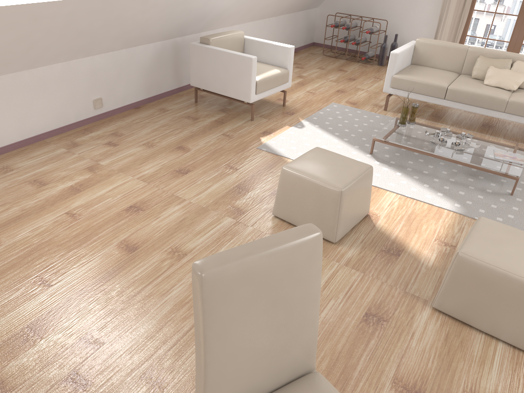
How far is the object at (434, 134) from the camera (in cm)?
398.7
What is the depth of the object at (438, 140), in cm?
384.9
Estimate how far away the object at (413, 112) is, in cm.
418.1
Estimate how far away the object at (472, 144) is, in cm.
384.6
